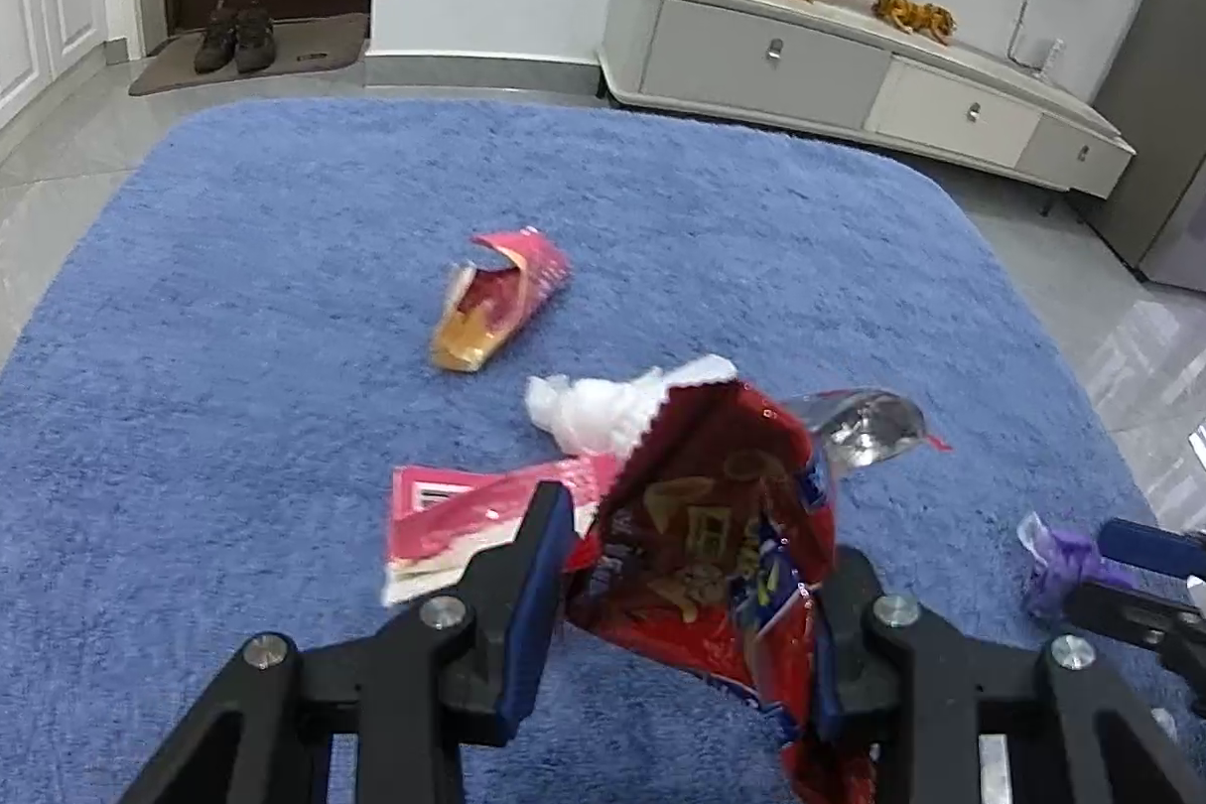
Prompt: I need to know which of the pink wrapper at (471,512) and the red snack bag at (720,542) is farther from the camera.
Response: the pink wrapper

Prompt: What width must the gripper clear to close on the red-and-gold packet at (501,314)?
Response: ~3.4 centimetres

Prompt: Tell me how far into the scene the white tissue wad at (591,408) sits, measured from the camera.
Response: ~19.7 centimetres

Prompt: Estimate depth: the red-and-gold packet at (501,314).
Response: ~22.9 centimetres

